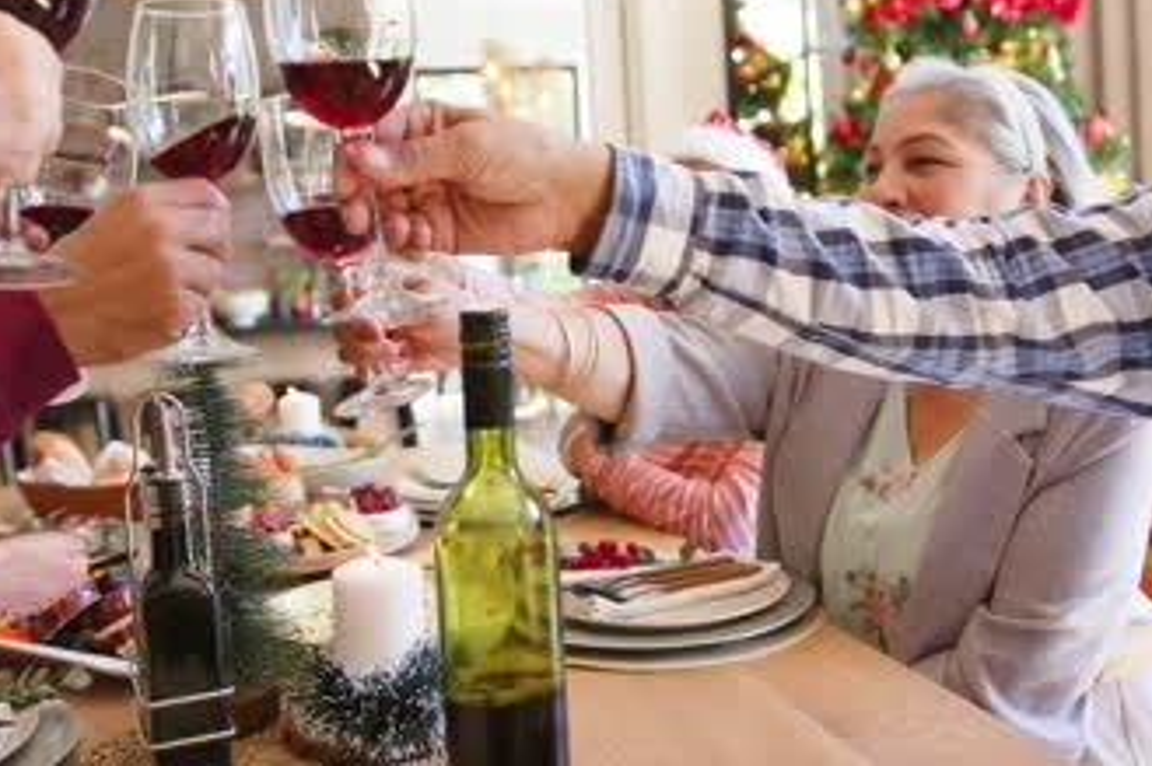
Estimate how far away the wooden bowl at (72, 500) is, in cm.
187.2
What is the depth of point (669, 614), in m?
1.19
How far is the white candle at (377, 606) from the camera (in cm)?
95.5
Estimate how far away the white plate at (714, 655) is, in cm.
112.5
